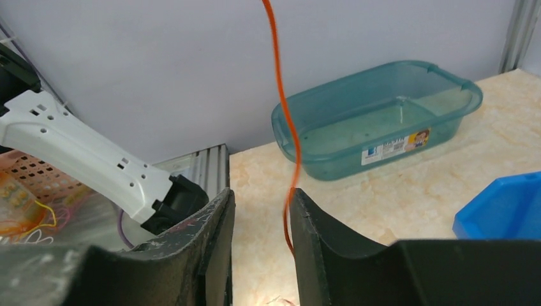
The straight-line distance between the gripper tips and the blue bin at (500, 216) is 335 millimeters.
